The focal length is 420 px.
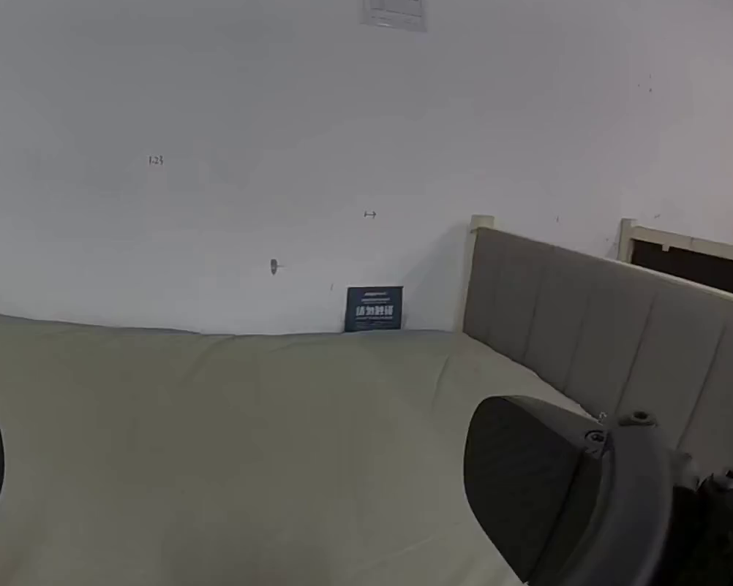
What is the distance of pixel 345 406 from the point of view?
818 mm

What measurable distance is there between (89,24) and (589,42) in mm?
1778

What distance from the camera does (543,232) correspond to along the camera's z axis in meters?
1.45

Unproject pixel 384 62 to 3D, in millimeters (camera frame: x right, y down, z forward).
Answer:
(83, -651, 1085)

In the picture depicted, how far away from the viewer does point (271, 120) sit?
1026 millimetres

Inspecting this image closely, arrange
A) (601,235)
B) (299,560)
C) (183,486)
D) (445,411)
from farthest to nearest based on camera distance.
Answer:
(601,235)
(445,411)
(183,486)
(299,560)

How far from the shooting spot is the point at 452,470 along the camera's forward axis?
2.120 feet

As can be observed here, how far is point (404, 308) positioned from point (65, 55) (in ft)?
4.11

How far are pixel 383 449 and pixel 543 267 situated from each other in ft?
1.80

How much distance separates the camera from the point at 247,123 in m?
1.01

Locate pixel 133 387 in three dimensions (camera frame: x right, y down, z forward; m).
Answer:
(-0.446, 0.211, 0.737)

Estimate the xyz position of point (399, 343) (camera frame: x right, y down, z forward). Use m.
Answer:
(0.093, 0.139, 1.154)

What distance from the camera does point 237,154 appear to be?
1022mm

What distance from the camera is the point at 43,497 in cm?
40.7

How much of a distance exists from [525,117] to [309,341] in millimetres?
1010

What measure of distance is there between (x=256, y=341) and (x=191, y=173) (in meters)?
0.48

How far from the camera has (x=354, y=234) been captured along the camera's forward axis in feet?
3.94

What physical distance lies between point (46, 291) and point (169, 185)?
0.49m

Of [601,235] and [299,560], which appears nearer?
[299,560]

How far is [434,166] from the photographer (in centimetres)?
122.7

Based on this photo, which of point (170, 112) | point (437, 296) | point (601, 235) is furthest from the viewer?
point (601, 235)

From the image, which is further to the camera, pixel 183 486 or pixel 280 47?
pixel 280 47

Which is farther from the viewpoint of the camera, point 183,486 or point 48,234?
point 48,234
